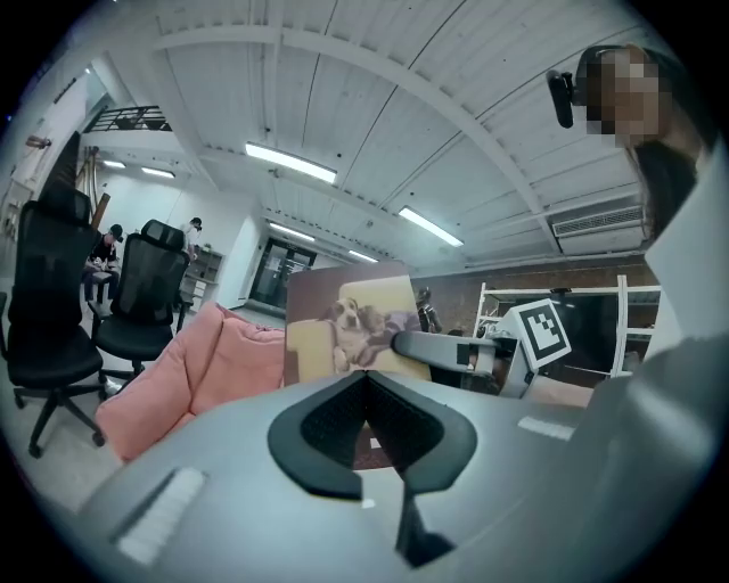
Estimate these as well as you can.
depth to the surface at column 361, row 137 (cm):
148
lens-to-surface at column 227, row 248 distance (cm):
273
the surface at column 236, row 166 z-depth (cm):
190
